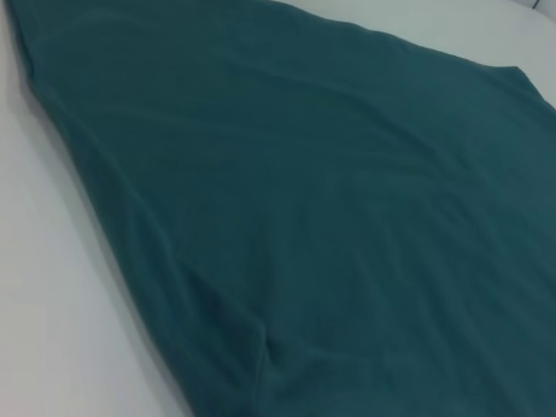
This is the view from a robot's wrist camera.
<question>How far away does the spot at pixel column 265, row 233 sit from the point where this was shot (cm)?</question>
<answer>35.2 cm.</answer>
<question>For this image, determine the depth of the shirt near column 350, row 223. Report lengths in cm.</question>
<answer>39.4 cm.</answer>
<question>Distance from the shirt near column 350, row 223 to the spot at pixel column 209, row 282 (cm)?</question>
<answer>11.6 cm.</answer>
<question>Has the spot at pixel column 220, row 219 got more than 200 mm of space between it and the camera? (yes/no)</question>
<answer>Yes.</answer>
